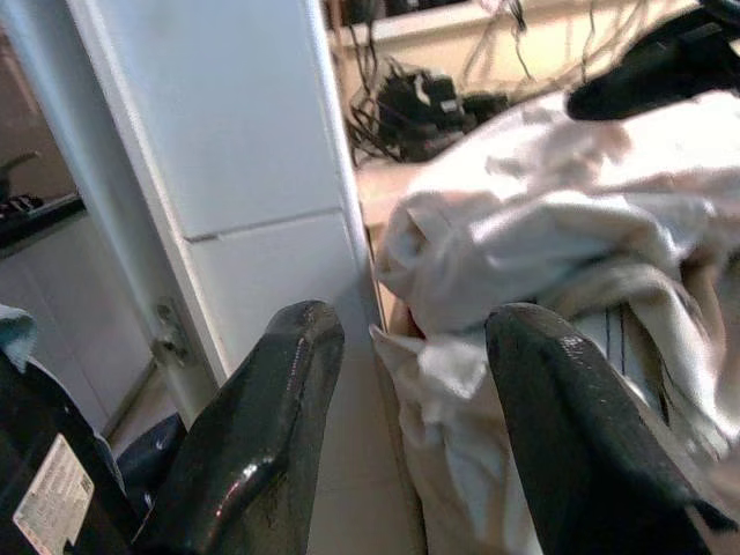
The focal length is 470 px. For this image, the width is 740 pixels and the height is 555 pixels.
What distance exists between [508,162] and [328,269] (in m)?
0.14

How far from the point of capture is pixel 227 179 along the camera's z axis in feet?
0.97

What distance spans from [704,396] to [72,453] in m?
0.32

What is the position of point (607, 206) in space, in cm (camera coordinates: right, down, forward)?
(10.1, -3.1, 20.3)

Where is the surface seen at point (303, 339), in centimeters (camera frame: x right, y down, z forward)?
(-1.2, 1.0, 7.8)

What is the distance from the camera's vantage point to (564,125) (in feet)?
1.09

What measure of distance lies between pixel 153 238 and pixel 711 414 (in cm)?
30.4

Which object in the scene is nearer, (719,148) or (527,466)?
(527,466)

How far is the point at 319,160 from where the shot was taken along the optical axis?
0.30m

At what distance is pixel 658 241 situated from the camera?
19.4 cm

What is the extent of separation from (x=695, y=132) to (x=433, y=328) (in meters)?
0.23

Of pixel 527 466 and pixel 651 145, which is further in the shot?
pixel 651 145

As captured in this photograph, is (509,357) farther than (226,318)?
No

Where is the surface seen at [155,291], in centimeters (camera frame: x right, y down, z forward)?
(-14.6, 1.0, 31.3)

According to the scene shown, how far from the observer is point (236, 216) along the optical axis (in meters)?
0.30

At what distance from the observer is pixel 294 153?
29.4 centimetres

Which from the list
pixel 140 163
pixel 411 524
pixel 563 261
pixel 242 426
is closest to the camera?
pixel 242 426

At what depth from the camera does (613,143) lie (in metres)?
0.31

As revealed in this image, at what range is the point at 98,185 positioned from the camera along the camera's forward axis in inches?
11.07

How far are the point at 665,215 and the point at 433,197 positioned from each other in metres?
0.13

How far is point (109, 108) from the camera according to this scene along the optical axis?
26.7 centimetres

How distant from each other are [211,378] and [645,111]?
0.32 metres

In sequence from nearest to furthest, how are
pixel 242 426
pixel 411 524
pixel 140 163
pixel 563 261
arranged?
pixel 242 426 < pixel 563 261 < pixel 140 163 < pixel 411 524
